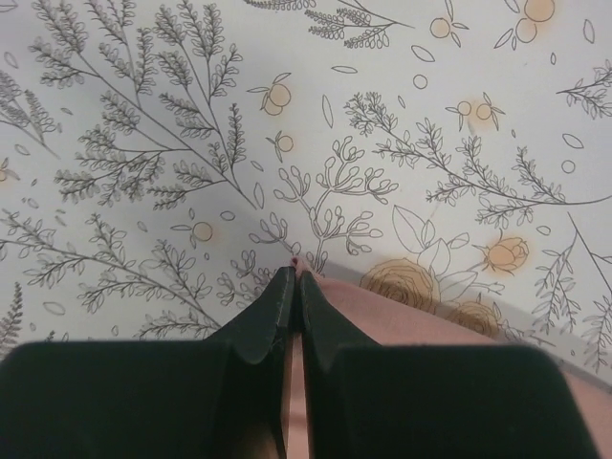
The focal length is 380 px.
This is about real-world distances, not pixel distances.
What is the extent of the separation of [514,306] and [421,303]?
47mm

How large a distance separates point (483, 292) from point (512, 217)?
0.038 m

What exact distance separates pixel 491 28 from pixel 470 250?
0.317 ft

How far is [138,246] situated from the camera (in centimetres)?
17.3

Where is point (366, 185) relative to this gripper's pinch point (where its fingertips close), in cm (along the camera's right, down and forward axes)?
(3.2, -3.9, 2.0)

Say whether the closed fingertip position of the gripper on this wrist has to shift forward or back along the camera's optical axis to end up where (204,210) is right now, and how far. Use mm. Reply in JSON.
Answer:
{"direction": "forward", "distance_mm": 21}

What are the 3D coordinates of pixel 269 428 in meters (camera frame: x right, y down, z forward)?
(-0.005, 0.033, 0.064)

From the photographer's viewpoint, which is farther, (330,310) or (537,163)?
(537,163)

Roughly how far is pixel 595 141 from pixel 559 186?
0.025 m

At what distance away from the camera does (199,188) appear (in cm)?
16.8

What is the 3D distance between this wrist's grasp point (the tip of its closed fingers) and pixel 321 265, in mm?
30

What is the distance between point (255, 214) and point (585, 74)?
15.7 cm

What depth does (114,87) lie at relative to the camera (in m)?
0.159

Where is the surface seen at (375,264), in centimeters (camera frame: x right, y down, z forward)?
(3.6, 1.5, 17.6)

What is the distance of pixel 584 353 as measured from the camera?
0.616 ft

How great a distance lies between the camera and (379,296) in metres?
0.176

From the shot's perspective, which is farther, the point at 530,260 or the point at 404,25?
the point at 530,260

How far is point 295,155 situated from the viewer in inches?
6.53

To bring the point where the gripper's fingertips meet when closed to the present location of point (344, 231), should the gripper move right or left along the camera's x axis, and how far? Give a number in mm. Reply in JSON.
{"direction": "right", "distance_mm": 23}

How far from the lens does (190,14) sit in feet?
0.505

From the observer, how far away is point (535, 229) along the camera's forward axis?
17.4 cm

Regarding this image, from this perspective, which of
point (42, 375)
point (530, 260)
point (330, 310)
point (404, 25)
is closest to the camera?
point (42, 375)

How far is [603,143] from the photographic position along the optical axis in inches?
6.58

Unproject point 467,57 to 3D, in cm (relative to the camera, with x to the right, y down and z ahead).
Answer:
(7.2, -7.5, 15.9)

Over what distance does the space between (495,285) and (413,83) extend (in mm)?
102

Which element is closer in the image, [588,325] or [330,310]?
[330,310]

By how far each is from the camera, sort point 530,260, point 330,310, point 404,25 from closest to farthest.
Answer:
point 330,310 < point 404,25 < point 530,260
